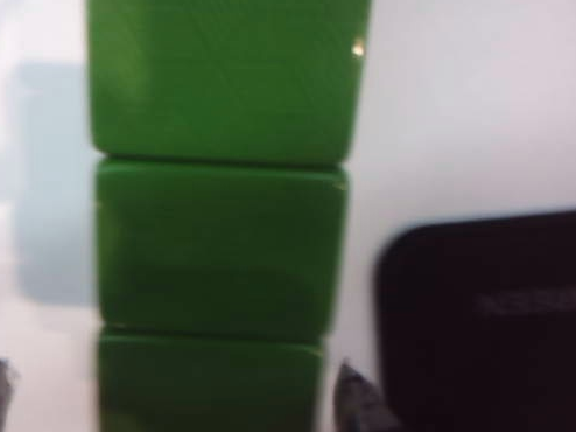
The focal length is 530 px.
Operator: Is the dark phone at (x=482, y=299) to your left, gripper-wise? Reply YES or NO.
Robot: NO
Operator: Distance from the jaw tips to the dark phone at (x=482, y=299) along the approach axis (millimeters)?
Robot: 39 millimeters
